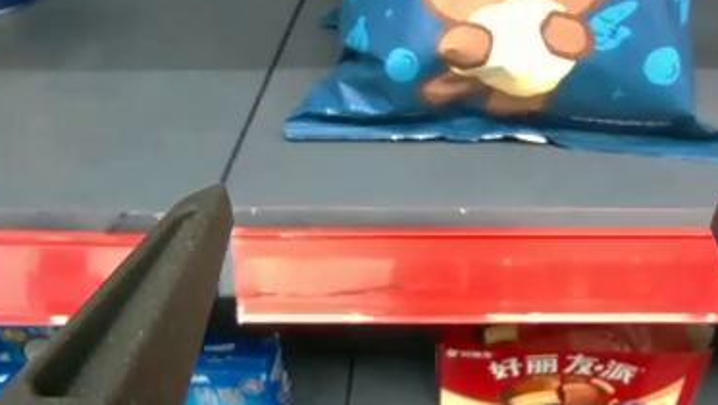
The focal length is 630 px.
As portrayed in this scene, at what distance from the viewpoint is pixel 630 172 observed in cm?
29.1

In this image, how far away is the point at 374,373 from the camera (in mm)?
726

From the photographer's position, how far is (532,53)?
0.293 meters

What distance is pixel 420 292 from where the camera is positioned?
275 mm

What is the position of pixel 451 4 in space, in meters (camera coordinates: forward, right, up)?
(0.294, 0.043, 0.092)

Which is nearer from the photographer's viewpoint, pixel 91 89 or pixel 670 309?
pixel 670 309

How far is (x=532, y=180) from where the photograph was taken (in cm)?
29.3

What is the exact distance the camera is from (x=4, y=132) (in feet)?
1.174

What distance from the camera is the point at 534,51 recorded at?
29.2 centimetres

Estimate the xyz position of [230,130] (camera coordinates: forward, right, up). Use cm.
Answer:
(34.9, -6.8, 3.8)

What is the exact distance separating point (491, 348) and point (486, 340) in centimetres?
1.2

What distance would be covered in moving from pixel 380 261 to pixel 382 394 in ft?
1.541

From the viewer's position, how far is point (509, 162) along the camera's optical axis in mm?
307

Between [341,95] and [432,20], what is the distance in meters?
0.062

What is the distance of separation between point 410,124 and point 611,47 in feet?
0.349

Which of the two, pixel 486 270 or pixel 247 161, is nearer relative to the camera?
pixel 486 270

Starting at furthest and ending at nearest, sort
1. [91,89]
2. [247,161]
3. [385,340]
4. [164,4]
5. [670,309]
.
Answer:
[385,340] → [164,4] → [91,89] → [247,161] → [670,309]

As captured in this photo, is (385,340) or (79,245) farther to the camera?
(385,340)

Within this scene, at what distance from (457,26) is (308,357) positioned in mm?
538

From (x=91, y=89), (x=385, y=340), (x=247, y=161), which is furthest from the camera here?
(x=385, y=340)

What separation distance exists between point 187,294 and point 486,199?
198 mm

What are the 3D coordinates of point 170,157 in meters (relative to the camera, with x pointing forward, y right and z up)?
(0.331, -0.094, 0.022)

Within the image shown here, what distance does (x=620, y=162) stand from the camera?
0.979 ft
